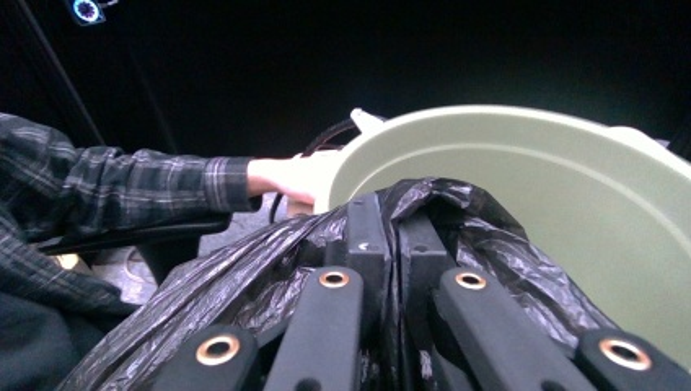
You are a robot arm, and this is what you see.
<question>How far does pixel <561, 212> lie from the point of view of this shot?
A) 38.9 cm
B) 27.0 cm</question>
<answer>B) 27.0 cm</answer>
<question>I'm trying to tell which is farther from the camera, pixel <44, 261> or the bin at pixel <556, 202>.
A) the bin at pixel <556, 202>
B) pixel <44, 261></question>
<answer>B) pixel <44, 261></answer>
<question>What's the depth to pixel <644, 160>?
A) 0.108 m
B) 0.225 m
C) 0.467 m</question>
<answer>B) 0.225 m</answer>
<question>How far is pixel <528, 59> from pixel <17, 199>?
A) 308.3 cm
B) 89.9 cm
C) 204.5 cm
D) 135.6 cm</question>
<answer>D) 135.6 cm</answer>
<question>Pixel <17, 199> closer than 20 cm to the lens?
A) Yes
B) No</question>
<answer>B) No</answer>
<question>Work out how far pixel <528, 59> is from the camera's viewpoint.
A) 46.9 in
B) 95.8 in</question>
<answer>A) 46.9 in</answer>
